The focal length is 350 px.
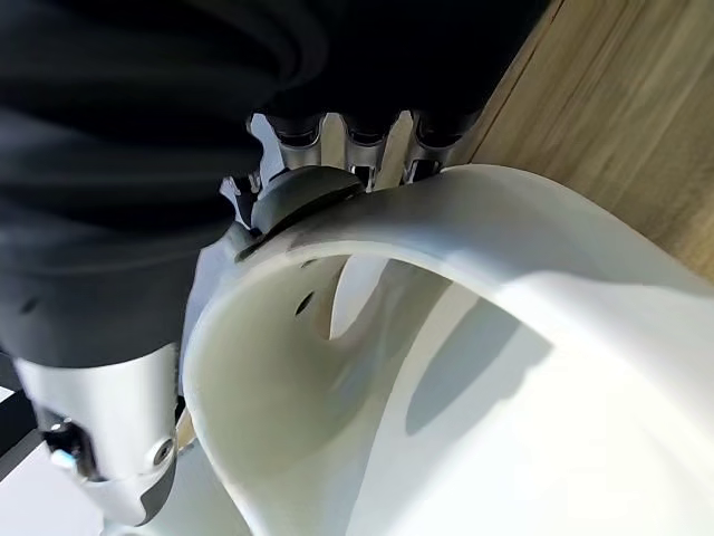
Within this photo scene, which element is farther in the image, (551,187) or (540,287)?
(551,187)

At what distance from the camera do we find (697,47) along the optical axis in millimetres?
137

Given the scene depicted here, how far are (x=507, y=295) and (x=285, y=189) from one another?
0.213 feet

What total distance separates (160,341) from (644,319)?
0.300 feet

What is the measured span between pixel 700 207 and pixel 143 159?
203 millimetres

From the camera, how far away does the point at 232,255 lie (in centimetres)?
9.8

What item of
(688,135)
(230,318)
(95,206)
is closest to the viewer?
(95,206)

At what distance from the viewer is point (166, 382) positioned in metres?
0.072

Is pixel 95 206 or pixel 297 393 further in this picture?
pixel 297 393

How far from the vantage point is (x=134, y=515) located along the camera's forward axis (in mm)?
82

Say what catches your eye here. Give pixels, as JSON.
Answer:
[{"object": "strap", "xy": [526, 241]}]

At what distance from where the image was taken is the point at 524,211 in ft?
0.293

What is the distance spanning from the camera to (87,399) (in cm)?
6.3

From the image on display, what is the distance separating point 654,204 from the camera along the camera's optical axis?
155 millimetres

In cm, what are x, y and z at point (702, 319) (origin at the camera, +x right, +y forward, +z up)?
(7.7, 7.4, -0.7)

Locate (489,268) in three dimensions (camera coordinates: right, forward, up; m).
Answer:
(0.029, 0.068, 0.003)

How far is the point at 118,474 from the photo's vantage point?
73mm
